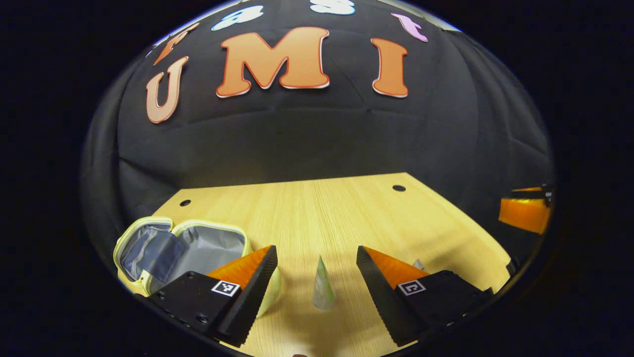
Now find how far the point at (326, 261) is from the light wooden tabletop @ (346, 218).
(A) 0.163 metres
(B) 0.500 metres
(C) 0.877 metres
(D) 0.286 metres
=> A
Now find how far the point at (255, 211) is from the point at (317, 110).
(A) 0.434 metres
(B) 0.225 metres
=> A
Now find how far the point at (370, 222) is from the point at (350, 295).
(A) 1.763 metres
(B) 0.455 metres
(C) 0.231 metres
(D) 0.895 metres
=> C
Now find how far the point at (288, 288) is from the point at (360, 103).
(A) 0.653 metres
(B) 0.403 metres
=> A
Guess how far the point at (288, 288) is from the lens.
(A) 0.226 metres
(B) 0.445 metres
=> A
